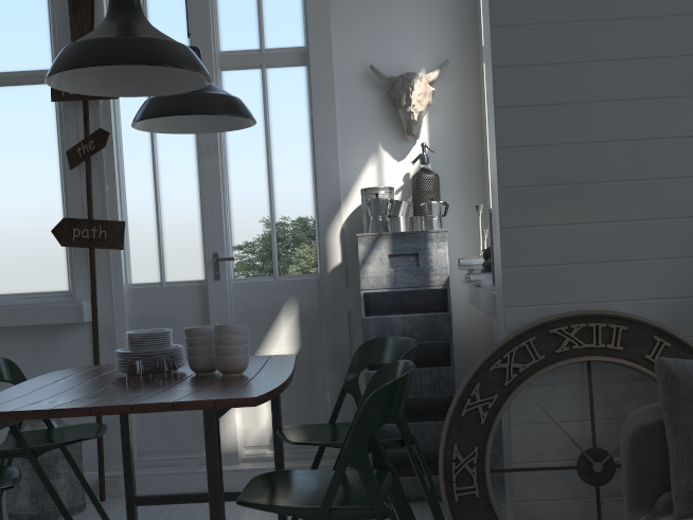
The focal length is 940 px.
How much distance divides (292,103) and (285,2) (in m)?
0.62

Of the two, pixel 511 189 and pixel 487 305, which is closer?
pixel 511 189

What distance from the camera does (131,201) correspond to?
19.8ft

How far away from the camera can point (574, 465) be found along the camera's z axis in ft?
11.4

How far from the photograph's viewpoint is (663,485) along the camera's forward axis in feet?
9.75

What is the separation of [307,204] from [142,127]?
1.23 metres

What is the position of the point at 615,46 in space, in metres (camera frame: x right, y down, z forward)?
(0.99, -0.79, 3.47)

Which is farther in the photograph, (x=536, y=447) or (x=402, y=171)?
(x=402, y=171)

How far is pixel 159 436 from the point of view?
19.7ft

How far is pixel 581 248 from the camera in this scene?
3.48 metres

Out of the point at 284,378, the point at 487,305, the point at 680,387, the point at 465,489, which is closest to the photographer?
the point at 680,387

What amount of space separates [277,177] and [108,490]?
87.0 inches

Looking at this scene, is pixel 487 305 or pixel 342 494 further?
pixel 487 305

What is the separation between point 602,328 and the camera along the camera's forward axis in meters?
3.40

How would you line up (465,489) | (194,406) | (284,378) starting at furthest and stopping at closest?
(284,378)
(465,489)
(194,406)

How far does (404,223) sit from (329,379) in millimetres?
1142

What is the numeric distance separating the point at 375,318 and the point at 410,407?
597mm

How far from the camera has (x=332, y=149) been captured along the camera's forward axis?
5874 mm

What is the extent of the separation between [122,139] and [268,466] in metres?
2.25

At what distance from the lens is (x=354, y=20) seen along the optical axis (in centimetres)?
588

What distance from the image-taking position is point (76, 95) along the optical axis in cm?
584

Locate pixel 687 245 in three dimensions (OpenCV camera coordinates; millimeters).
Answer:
(1267, -56, 3455)

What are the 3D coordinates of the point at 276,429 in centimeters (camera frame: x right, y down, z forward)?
(-35, 85, 470)
